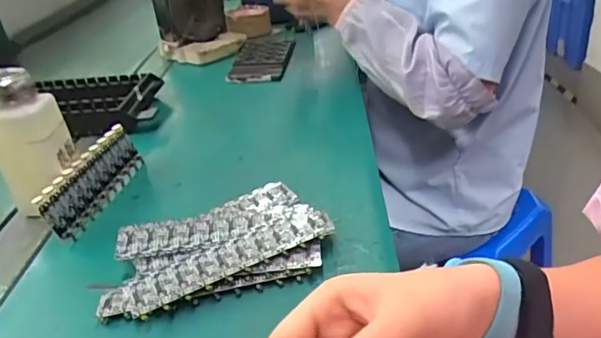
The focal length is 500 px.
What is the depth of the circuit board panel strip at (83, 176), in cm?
48.1
